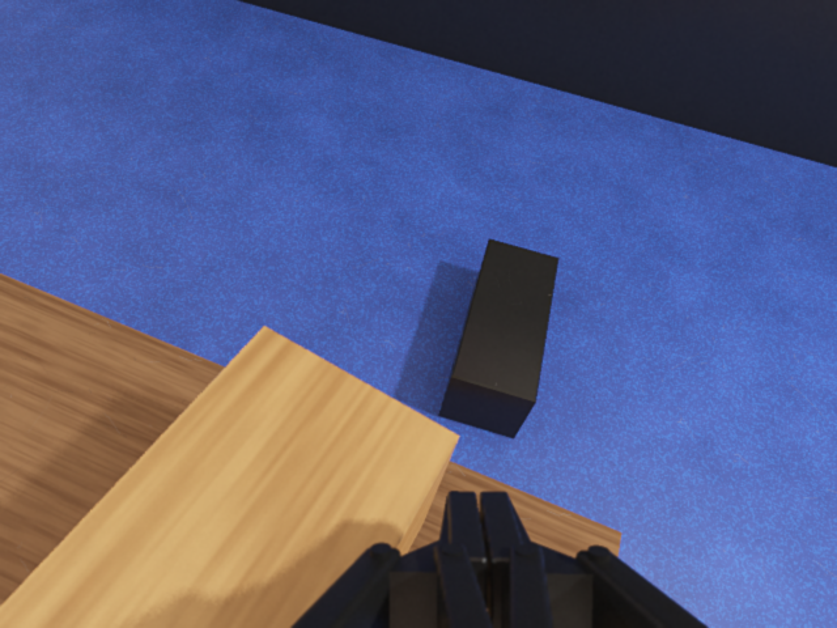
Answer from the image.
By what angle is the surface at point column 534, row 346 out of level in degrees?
Approx. 0 deg
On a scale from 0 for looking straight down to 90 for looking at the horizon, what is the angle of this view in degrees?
Approx. 37 deg
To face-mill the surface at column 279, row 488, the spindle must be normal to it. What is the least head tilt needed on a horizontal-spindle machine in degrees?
Approx. 90 deg
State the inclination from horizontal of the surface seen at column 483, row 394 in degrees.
Approx. 90 deg
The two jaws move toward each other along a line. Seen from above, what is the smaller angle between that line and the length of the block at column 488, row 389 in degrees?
Approx. 76 deg
